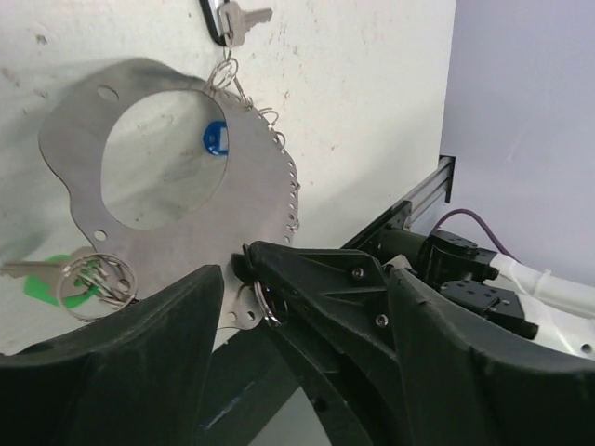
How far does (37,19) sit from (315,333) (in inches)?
7.09

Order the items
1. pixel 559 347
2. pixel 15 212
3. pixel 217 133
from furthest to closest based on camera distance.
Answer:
pixel 559 347
pixel 217 133
pixel 15 212

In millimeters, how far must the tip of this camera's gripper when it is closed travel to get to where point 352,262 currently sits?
71

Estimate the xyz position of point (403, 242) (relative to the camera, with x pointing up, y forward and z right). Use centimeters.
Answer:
(-2.5, 49.0, 13.2)

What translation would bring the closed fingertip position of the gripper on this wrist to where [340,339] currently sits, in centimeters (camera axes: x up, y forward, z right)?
(-3.3, 2.7, 1.7)

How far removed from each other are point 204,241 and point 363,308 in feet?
0.276

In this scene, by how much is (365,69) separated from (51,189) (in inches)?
12.25

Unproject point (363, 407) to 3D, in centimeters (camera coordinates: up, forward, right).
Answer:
(-8.8, 19.0, 3.2)

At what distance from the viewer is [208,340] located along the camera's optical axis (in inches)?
5.35

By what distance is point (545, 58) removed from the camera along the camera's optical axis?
0.584m

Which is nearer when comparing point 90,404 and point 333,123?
point 90,404

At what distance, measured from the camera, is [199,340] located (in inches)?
4.98

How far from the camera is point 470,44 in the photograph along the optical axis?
63.6 centimetres

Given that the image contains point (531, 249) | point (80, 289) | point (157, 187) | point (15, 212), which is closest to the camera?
point (80, 289)

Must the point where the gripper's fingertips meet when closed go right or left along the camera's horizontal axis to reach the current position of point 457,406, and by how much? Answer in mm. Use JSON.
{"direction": "right", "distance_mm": 28}

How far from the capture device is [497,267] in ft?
1.366

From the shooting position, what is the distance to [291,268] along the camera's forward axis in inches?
7.09

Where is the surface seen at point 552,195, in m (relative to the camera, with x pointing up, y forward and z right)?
(0.046, 0.647, 0.426)

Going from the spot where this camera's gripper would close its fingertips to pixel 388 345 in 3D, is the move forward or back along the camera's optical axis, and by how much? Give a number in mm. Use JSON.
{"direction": "forward", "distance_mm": 33}

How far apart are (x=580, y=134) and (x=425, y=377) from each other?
0.660 meters

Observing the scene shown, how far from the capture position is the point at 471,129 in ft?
2.250

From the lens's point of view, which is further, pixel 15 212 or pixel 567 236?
pixel 567 236

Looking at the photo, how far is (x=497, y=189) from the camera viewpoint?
0.697 meters

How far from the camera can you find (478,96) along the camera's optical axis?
66.0 centimetres

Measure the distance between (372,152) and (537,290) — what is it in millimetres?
226

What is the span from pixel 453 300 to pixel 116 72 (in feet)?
0.896
